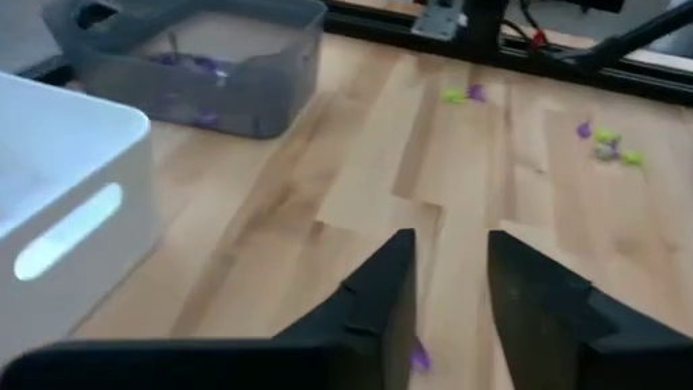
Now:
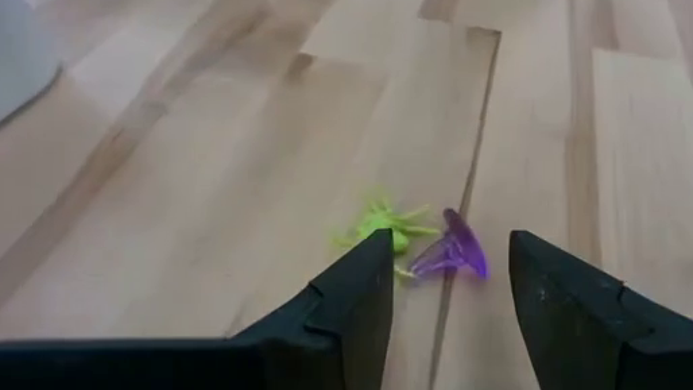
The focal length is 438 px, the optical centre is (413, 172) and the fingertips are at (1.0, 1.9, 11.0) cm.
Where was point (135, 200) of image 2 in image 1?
[223, 324]
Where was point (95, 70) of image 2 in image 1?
[185, 229]
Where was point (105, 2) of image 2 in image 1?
[184, 175]
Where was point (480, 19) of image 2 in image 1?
[429, 196]
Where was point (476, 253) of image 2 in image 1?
[426, 358]
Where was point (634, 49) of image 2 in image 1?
[526, 220]
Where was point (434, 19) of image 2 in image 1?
[401, 196]
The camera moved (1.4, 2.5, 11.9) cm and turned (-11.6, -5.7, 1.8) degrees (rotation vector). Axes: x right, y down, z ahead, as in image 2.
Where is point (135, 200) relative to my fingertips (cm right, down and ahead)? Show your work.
In image 1: (223, 324)
Lens distortion: small
With the camera's turn undone = (223, 324) rotated by (11.6, 5.7, -1.8) degrees = (283, 231)
Disparity in x = 283 - 135 = 148 px
Pixels from centre = 283 - 413 = -130 px
Depth = (focal length · move right - pixels from centre · move ahead) / disparity = (438 · 1.4 - (-130) · 11.9) / 148 = (613.2 - (-1547)) / 148 = 2160.2 / 148 = 14.6 cm
Right of the camera = (x - centre x) · depth / focal length = (135 - 413) · 14.6 / 438 = -9.3 cm
Down from the camera = (y - centre y) · depth / focal length = (200 - 172) · 14.6 / 438 = 0.9 cm
Offset = (right, down, depth) - fingertips = (-9.3, 0.9, 14.6) - (1.0, 1.9, 11.0) = (-10.3, -1.0, 3.6) cm
Would closing now pinch that exact spot? no
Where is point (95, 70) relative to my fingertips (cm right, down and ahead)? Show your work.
In image 1: (185, 229)
Lens distortion: small
With the camera's turn undone = (185, 229) rotated by (11.6, 5.7, -1.8) degrees = (240, 145)
Disparity in x = 240 - 95 = 145 px
Pixels from centre = 240 - 413 = -173 px
Depth = (focal length · move right - pixels from centre · move ahead) / disparity = (438 · 1.4 - (-173) · 11.9) / 145 = (613.2 - (-2058.7)) / 145 = 2671.9 / 145 = 18.4 cm
Right of the camera ≈ -13.6 cm
Down from the camera ≈ -4.3 cm
Offset = (right, down, depth) - fingertips = (-13.6, -4.3, 18.4) - (1.0, 1.9, 11.0) = (-14.6, -6.2, 7.4) cm
Would closing now pinch that exact spot? no
